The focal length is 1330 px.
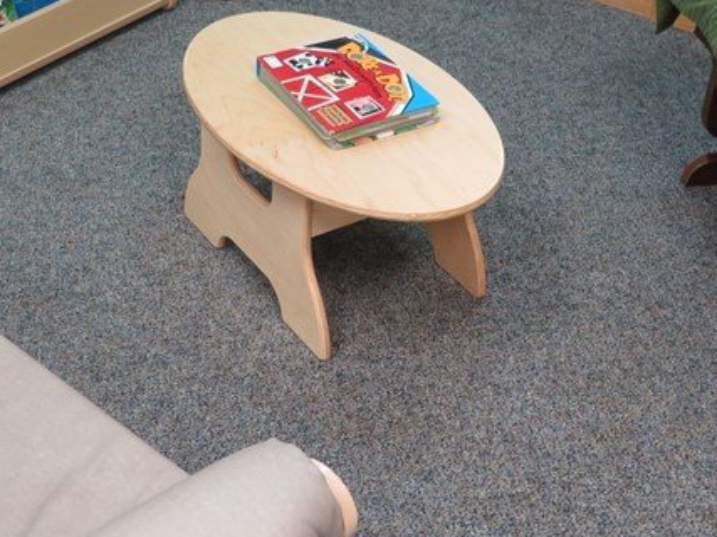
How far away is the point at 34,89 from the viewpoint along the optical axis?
3.13 m

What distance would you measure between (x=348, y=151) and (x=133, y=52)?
112 cm

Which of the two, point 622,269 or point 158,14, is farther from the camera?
point 158,14

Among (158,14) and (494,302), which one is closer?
(494,302)

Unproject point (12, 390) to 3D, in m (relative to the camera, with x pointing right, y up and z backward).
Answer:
(-0.48, -0.17, -1.88)

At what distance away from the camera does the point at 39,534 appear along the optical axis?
1688 millimetres

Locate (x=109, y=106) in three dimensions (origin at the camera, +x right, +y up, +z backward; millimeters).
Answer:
(-582, 380, -3095)

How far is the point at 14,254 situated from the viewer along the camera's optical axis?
265cm

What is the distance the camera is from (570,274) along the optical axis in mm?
2715

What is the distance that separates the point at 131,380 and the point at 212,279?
312 millimetres

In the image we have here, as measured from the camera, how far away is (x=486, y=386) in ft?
8.02

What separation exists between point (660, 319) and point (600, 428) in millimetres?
342

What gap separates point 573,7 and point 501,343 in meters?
1.45

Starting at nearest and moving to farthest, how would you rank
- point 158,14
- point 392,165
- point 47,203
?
point 392,165
point 47,203
point 158,14

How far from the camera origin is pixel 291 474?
1570 mm

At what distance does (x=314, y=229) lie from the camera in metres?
2.44

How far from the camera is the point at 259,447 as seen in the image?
1623 millimetres

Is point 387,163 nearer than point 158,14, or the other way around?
point 387,163

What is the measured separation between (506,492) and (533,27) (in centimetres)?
166

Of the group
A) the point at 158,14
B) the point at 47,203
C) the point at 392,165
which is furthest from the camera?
the point at 158,14

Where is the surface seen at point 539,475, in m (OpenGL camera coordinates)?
(0.31, -0.35, -2.29)

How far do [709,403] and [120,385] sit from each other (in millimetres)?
1063

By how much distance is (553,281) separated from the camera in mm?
2695
